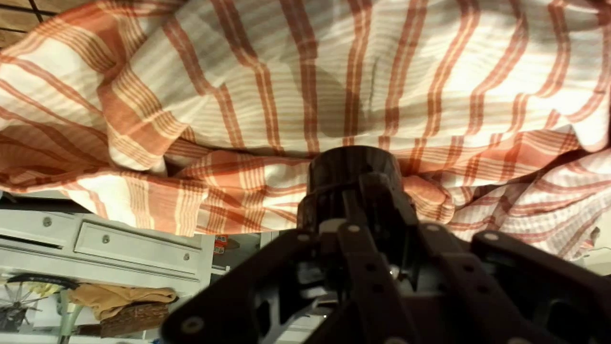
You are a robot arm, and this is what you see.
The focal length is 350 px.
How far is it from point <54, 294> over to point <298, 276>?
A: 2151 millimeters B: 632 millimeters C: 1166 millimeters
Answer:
A
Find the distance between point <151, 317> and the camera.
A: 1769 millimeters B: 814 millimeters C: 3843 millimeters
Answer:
A
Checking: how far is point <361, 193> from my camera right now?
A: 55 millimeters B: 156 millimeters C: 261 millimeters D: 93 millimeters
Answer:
B
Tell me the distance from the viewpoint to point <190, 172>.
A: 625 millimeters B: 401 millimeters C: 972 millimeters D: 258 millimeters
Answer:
D
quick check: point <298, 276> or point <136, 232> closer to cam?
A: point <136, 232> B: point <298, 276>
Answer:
B
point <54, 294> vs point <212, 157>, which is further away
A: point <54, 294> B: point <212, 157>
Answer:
A
